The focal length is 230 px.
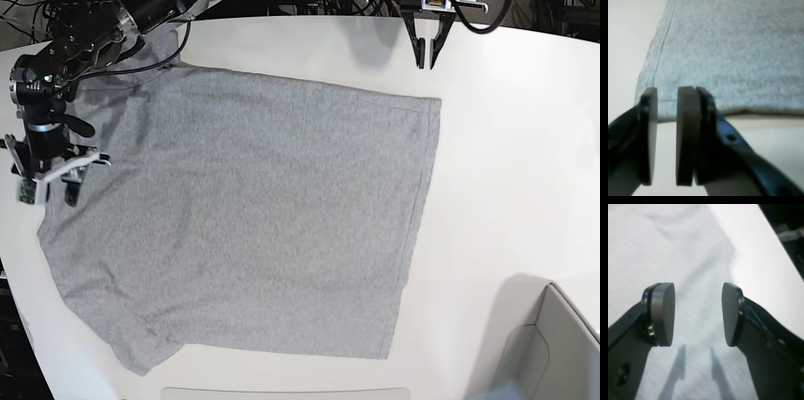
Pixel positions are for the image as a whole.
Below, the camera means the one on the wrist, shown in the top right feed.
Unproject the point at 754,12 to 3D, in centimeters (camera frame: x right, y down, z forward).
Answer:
(7.1, -12.8, 36.6)

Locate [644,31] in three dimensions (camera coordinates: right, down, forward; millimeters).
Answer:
(-98, -105, 358)

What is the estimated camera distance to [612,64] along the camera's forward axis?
297 mm

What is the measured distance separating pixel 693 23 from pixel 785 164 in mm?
263

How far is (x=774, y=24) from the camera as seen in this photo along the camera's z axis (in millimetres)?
333

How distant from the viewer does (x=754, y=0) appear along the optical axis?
40.0 centimetres

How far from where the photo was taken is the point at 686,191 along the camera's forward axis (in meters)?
0.162

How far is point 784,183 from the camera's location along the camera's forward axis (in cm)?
6.6

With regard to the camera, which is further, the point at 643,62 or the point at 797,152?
the point at 643,62

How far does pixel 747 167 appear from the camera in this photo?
0.070 m

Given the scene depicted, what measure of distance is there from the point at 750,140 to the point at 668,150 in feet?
0.226

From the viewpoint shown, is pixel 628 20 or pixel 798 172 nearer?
pixel 798 172

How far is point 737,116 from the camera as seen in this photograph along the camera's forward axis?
0.699 ft

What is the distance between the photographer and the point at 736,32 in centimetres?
32.6

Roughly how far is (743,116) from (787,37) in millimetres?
146

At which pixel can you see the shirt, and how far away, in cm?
(800, 40), 29.7 cm

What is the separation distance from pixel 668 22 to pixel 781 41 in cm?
17.8

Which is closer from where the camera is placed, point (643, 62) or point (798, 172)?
point (798, 172)
